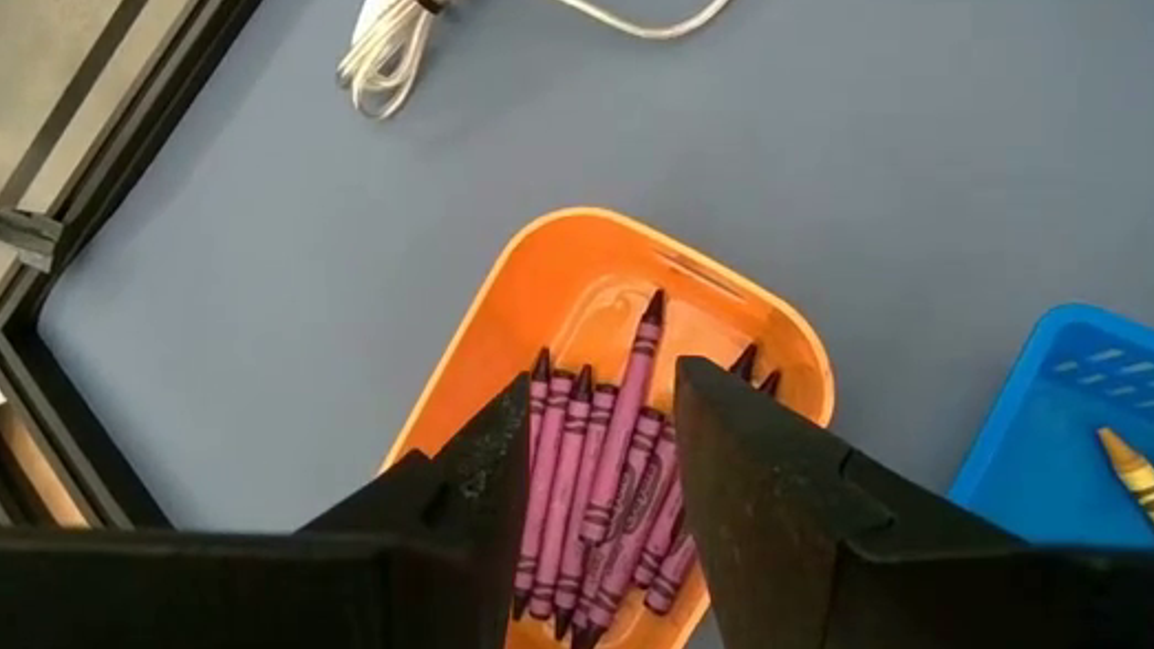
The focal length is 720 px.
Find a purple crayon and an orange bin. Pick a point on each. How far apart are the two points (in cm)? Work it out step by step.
Purple crayon: pixel (652, 323), depth ≈ 25.3 cm
Orange bin: pixel (579, 272), depth ≈ 25.0 cm
Gap in the image plane ≈ 3.2 cm
Depth gap = 25.3 - 25.0 = 0.3 cm
Total distance = √(gap in the image plane² + depth gap²) = √(3.2² + 0.3²) = 3.2 cm
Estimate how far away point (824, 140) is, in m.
0.248
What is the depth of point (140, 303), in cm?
34.9
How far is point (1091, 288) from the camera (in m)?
0.216
